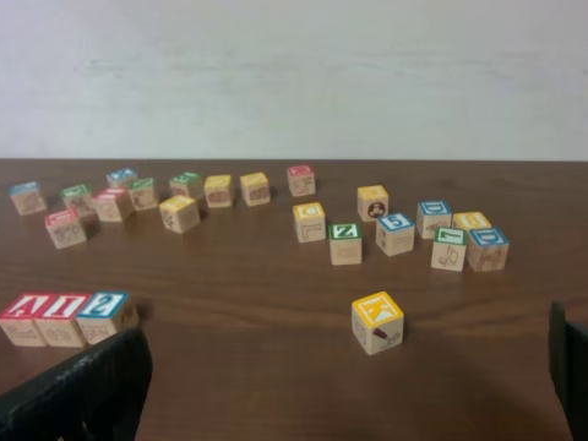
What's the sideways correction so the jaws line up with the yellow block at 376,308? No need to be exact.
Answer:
Right: 24 mm.
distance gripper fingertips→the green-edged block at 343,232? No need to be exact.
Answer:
About 296 mm.
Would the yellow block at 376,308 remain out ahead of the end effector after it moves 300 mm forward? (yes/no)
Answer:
No.
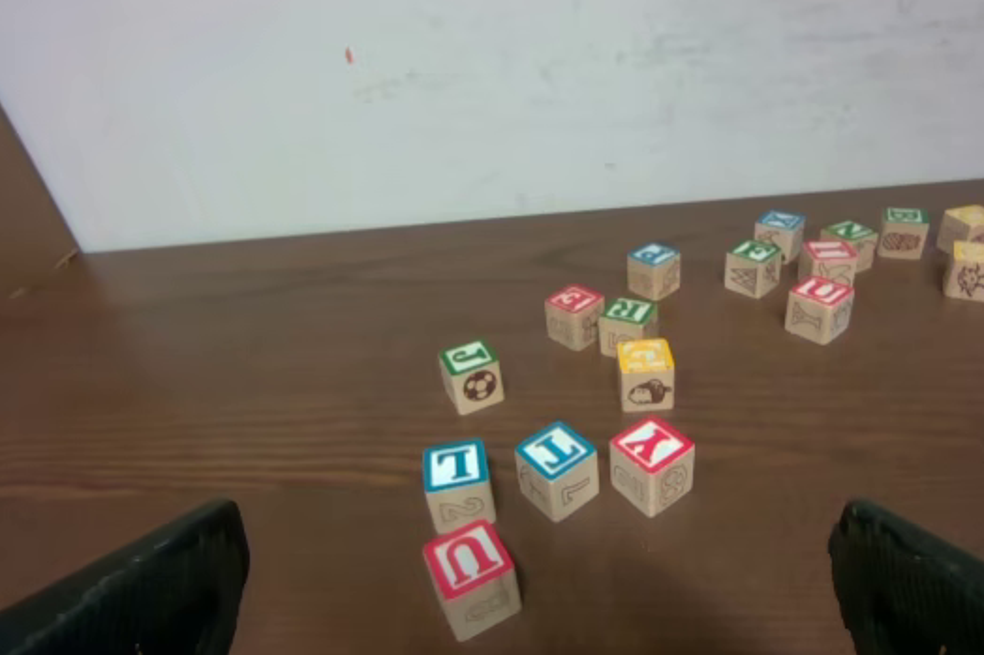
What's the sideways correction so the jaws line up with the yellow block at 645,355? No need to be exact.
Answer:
Right: 64 mm.
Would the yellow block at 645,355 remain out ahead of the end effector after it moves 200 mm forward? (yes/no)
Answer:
Yes.
